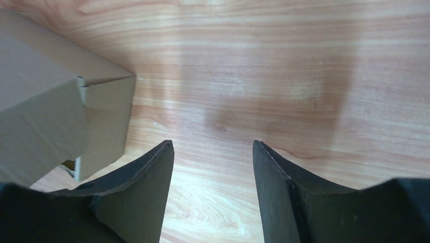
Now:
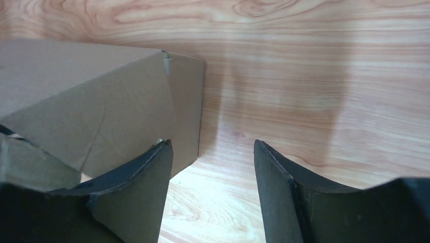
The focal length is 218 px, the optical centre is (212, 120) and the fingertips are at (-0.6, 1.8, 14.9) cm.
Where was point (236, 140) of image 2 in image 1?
[218, 135]
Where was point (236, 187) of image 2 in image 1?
[222, 183]
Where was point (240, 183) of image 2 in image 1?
[226, 179]
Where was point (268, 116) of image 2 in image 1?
[248, 108]
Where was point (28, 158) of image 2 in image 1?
out of view
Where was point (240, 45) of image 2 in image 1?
[212, 30]
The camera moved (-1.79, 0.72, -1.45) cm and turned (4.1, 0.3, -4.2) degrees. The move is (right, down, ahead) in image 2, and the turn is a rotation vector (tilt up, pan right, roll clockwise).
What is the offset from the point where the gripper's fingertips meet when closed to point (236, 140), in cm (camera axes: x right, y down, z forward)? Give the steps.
Same point in image 1: (218, 135)
Lens distortion: small
With the camera's turn undone = (218, 135) rotated by (-4.1, -0.3, 4.2) degrees = (215, 151)
Parallax in x = 215 - 236 = -21 px
Pixels from centre = 215 - 212 = 3 px
Depth = (focal length * move right - pixels from centre * move ahead) / parallax = (218 * (-1.79) - 3 * (-1.45)) / (-21) = (-390.22 - (-4.35)) / (-21) = -385.87 / (-21) = 18.4 cm
Right of the camera = (x - centre x) * depth / focal length = (236 - 212) * 18.4 / 218 = 2.0 cm
Down from the camera = (y - centre y) * depth / focal length = (140 - 120) * 18.4 / 218 = 1.7 cm
From the fingertips = (right, down, depth) - fingertips = (2.0, 1.7, 18.4) - (-0.6, 1.8, 14.9) = (2.6, -0.1, 3.5) cm
Between the fingers? no
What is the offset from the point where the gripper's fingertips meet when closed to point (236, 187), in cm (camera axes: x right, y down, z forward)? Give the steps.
Same point in image 1: (222, 183)
Lens distortion: small
With the camera's turn undone = (222, 183) rotated by (-4.1, -0.3, 4.2) degrees = (216, 201)
Parallax in x = 216 - 236 = -20 px
Pixels from centre = 216 - 212 = 4 px
Depth = (focal length * move right - pixels from centre * move ahead) / parallax = (218 * (-1.79) - 4 * (-1.45)) / (-20) = (-390.22 - (-5.8)) / (-20) = -384.42 / (-20) = 19.2 cm
Right of the camera = (x - centre x) * depth / focal length = (236 - 212) * 19.2 / 218 = 2.1 cm
Down from the camera = (y - centre y) * depth / focal length = (187 - 120) * 19.2 / 218 = 5.9 cm
From the fingertips = (right, down, depth) - fingertips = (2.1, 5.9, 19.2) - (-0.6, 1.8, 14.9) = (2.7, 4.1, 4.3) cm
Between the fingers? no
